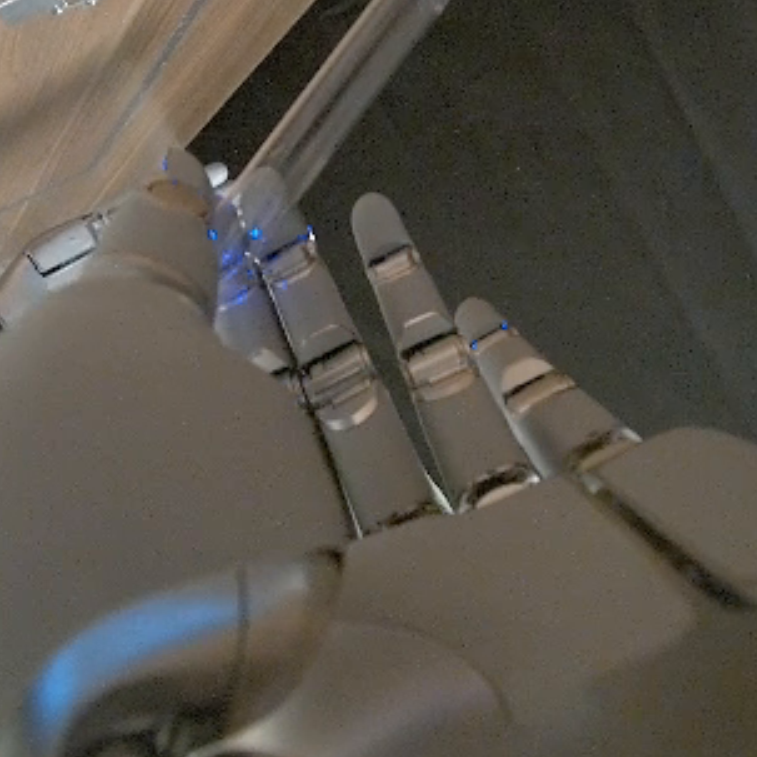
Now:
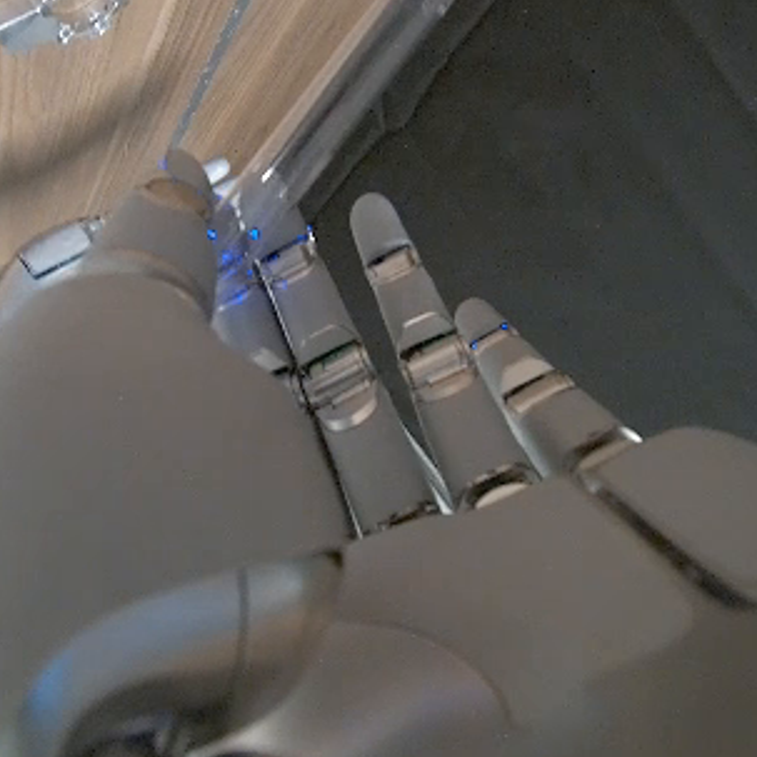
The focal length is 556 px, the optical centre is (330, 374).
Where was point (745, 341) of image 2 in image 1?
[660, 306]
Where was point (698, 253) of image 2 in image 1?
[627, 227]
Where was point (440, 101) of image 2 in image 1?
[405, 60]
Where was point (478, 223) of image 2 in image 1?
[434, 182]
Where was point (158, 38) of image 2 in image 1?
out of view
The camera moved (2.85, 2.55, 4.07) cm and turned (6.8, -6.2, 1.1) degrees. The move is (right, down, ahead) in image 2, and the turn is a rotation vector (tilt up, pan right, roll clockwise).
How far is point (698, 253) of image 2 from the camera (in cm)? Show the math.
Same point in image 1: (627, 227)
Lens distortion: small, but non-square pixels can throw off triangulation
Estimated depth ≈ 57.1 cm
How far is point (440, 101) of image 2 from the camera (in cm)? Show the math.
Same point in image 1: (405, 60)
Lens distortion: small, but non-square pixels can throw off triangulation
Estimated depth ≈ 66.2 cm
